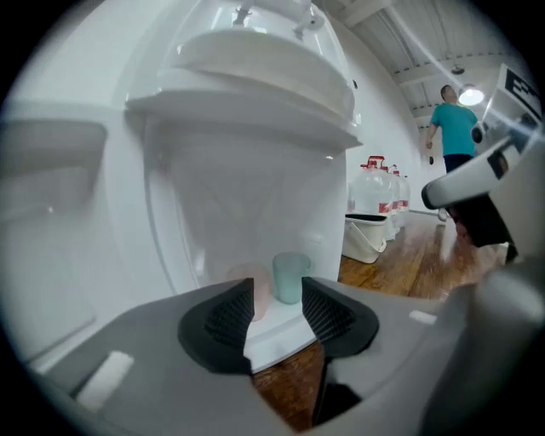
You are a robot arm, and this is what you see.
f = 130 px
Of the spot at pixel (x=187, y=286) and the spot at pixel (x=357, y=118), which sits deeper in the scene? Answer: the spot at pixel (x=357, y=118)
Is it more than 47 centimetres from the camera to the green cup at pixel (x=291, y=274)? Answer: nope
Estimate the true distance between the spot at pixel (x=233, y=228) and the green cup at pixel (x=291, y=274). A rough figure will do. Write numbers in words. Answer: seventeen centimetres
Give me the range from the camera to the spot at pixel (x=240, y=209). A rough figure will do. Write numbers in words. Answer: thirty centimetres
